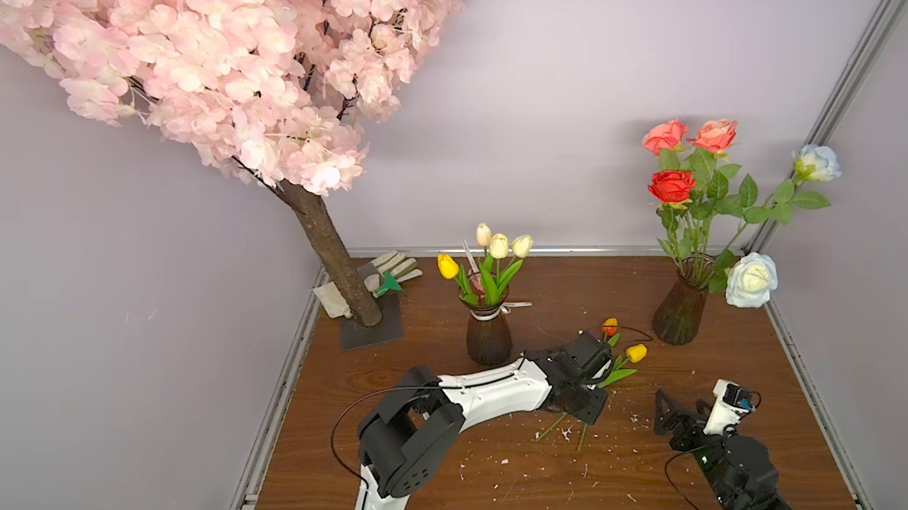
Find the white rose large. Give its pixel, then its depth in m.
(750, 281), 0.705 m
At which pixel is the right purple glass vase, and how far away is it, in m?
(677, 317), 0.978 m
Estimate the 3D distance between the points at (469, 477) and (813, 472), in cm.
66.0
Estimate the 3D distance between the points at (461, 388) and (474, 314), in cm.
36.6
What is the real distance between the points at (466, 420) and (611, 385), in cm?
54.0
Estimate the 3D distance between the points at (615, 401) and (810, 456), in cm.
38.1
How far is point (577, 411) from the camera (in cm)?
80.8
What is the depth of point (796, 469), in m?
0.87
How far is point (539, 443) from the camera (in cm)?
89.5
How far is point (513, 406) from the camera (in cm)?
61.4
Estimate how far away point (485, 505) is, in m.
0.83
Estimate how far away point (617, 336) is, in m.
1.02
